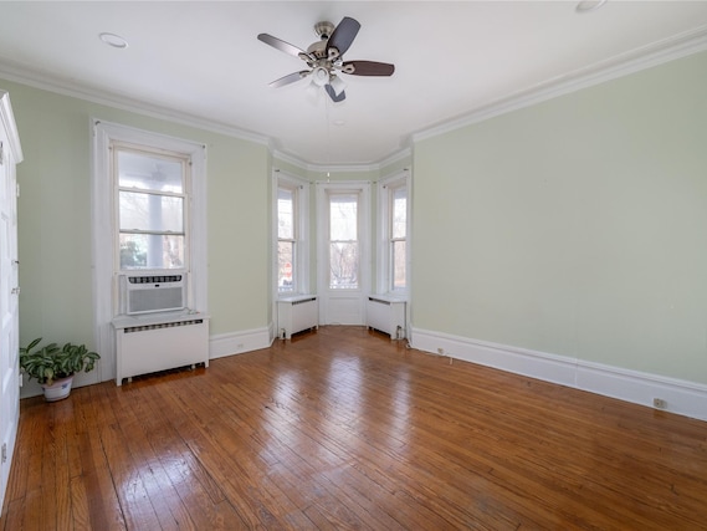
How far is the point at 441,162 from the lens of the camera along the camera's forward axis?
13.5ft

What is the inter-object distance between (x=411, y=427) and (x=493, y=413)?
75 cm

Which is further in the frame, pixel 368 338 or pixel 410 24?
pixel 368 338

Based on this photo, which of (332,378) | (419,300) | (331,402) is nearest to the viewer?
(331,402)

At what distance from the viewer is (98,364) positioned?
10.1 ft

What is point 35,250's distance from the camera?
8.99 ft

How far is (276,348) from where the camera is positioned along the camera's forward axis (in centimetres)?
435

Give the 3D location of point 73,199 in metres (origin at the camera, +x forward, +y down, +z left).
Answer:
(2.95, -0.65, 2.76)

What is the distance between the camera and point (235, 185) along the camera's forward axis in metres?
4.10

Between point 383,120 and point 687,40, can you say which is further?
point 383,120

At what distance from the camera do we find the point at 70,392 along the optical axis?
111 inches

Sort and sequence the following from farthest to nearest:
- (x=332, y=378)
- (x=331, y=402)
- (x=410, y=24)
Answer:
(x=332, y=378)
(x=331, y=402)
(x=410, y=24)

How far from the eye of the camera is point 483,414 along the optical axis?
2.61m

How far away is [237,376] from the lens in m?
3.34

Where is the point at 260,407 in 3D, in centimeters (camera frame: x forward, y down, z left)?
(265, 122, 81)

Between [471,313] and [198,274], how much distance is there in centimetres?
340

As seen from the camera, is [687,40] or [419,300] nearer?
[687,40]

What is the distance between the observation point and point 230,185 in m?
4.05

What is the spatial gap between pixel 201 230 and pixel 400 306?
9.93 ft

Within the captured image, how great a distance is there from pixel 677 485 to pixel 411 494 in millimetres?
1511

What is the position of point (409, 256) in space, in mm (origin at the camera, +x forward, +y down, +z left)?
(4859, -134, -846)

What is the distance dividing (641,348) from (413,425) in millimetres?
2138

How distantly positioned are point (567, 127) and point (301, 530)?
3875 millimetres
